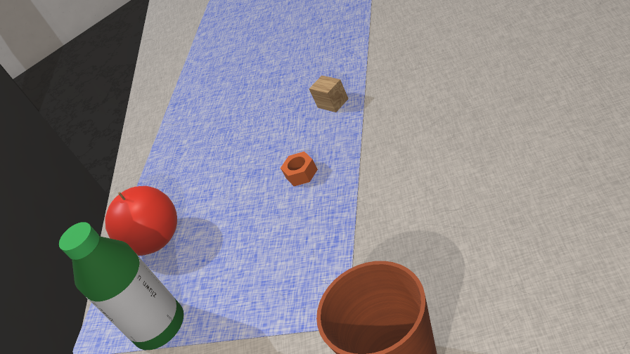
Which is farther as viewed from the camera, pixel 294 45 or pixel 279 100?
pixel 294 45

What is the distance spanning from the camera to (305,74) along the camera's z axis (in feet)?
2.834

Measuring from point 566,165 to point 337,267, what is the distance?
229 mm

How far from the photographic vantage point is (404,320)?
0.519 m

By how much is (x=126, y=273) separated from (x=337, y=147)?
27.4 cm

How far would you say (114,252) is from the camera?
574mm

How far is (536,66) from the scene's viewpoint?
71.6 centimetres

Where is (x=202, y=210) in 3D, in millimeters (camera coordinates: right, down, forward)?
(-126, 37, 748)

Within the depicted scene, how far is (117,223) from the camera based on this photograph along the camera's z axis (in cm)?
68.4

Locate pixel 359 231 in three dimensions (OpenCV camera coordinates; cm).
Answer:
(4.3, 5.2, 64.2)

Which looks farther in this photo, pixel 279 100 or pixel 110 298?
pixel 279 100

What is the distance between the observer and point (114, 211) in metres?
0.689

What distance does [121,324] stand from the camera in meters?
0.603

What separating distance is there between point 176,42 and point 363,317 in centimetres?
68.5

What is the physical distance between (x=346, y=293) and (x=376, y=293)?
0.080 feet

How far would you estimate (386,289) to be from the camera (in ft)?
1.642

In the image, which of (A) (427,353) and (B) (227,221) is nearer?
(A) (427,353)
